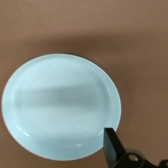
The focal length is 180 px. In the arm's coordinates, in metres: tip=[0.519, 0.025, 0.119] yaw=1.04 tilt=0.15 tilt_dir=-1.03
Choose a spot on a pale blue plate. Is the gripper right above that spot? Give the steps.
Pale blue plate: pixel (61, 105)
Where the gripper would land: (62, 86)
Offset right in the picture ≈ -0.002 m
Offset up in the picture ≈ -0.034 m
Picture right, in the arm's axes = (cos(yaw), sin(yaw)) = (cos(1.04), sin(1.04)) = (0.506, 0.862)
Picture up, in the arm's axes = (-sin(yaw), cos(yaw)) = (-0.862, 0.506)
Move = offset right × picture right + offset up × picture up = -0.002 × (0.506, 0.862) + (-0.034) × (-0.862, 0.506) = (0.028, -0.019) m
Target = tip + move = (0.519, 0.025) + (0.028, -0.019) = (0.547, 0.006) m
Length of the move = √(0.028² + (-0.019)²) = 0.034 m
Lined up (within 0.02 m)? 0.034 ≥ 0.02, so no
